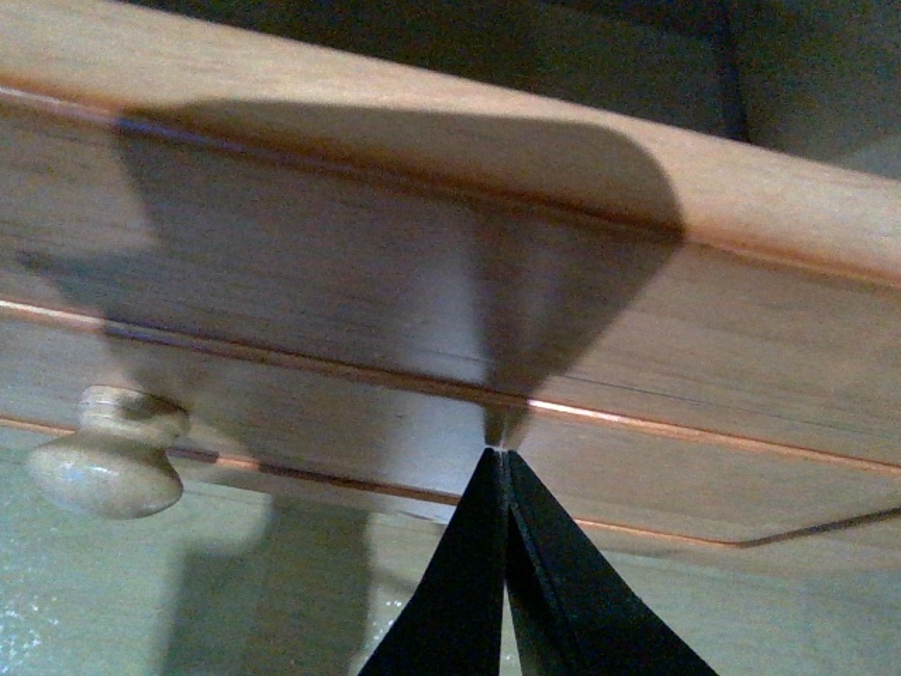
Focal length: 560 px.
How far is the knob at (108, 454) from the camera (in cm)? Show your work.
True span ≈ 2.3 cm
Edge pixels: (98, 515), (120, 387)
Span in pixels = √((120 − 98)² + (515 − 387)²) = 130 px
Distance = focal length × true span / span in pixels = 560 × 2.3 / 130 = 9.9 cm
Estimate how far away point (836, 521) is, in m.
0.125
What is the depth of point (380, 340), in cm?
7.5
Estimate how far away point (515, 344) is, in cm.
7.3
